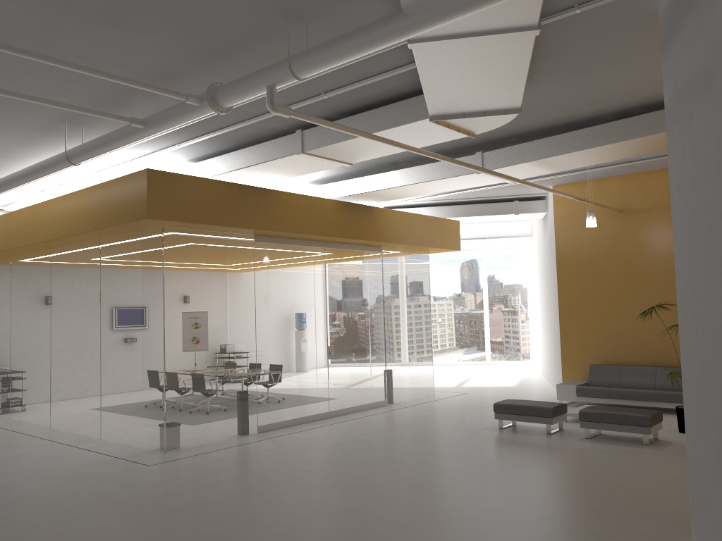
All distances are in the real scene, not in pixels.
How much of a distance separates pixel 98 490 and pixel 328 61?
213 inches

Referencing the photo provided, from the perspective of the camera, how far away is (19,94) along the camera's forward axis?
5.85 m

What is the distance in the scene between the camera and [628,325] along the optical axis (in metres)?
12.3

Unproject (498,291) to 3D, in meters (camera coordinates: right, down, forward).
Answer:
(4.68, 0.73, 21.36)

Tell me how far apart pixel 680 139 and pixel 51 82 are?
620cm

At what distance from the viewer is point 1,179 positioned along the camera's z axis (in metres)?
9.47

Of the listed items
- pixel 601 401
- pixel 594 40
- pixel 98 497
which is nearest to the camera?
pixel 594 40

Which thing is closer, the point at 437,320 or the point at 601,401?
the point at 601,401

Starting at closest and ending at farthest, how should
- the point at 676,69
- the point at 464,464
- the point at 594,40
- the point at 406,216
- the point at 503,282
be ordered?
the point at 676,69 < the point at 594,40 < the point at 464,464 < the point at 406,216 < the point at 503,282

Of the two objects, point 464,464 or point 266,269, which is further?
point 266,269

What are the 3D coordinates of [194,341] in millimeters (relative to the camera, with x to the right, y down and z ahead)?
(-2523, 1083, 9462)

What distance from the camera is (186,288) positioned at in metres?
9.43

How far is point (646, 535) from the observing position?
5250 mm

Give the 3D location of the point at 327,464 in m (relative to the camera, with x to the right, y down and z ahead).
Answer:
(-0.43, 2.49, 8.02)

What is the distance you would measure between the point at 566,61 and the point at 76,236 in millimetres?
7697

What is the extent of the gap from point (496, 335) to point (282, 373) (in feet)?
39.7

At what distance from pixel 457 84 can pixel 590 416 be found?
5467mm

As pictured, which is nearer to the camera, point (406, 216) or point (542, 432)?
point (542, 432)

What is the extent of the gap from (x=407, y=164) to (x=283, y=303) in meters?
3.27

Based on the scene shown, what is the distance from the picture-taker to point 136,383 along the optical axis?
9.51m

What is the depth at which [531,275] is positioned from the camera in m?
19.6

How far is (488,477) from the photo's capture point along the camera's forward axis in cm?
719

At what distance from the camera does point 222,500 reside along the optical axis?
6604mm
